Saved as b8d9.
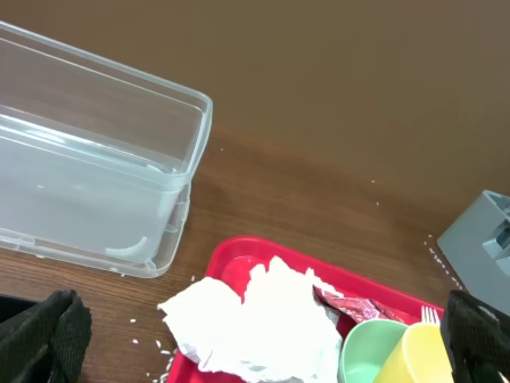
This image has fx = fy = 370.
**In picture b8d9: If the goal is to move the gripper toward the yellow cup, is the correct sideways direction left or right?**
right

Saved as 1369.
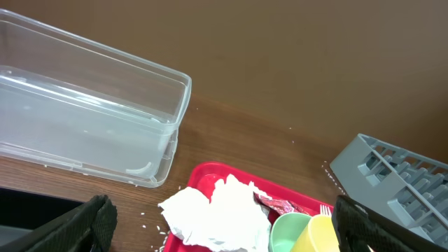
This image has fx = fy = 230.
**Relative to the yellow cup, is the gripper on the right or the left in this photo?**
left

